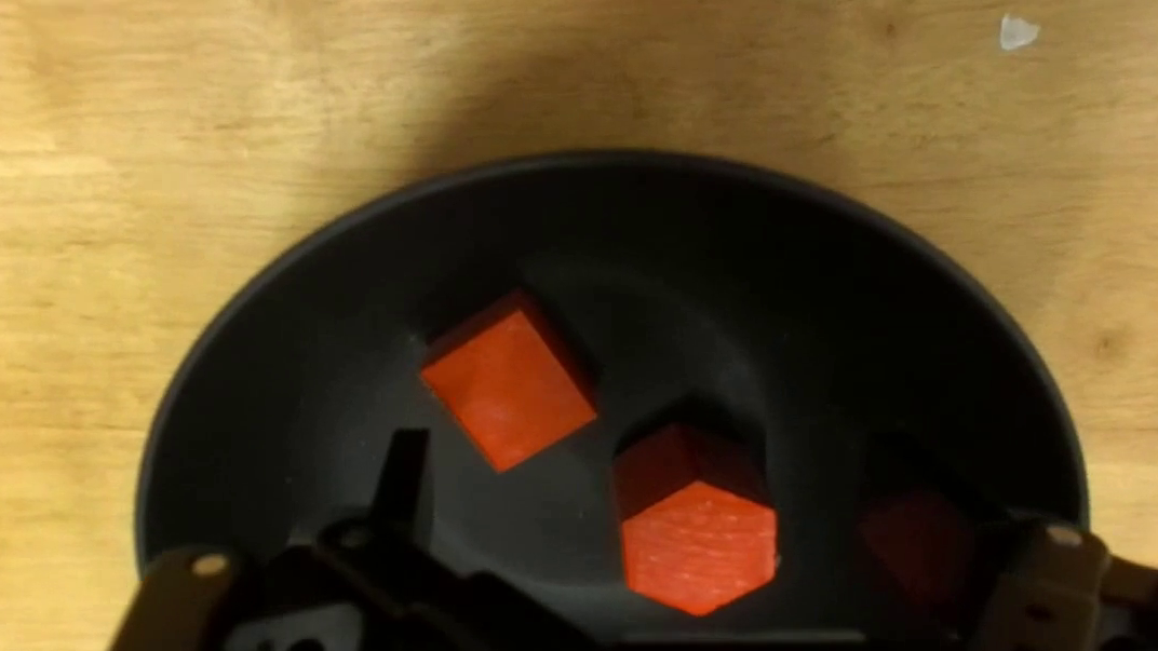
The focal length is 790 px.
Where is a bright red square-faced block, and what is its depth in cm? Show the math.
Location: (500, 374)
Edge pixels: (455, 419), (564, 347)
Size in pixels = sqrt((564 - 455)^2 + (419 - 347)^2) = 131 px
True size ≈ 3.0 cm
Distance = focal length * true size / size in pixels = 790 * 3.0 / 131 = 18.1 cm
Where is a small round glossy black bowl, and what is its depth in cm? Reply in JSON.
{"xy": [745, 300], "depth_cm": 17.7}
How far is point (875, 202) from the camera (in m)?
0.176
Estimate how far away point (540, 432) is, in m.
0.182
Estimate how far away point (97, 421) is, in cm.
21.1
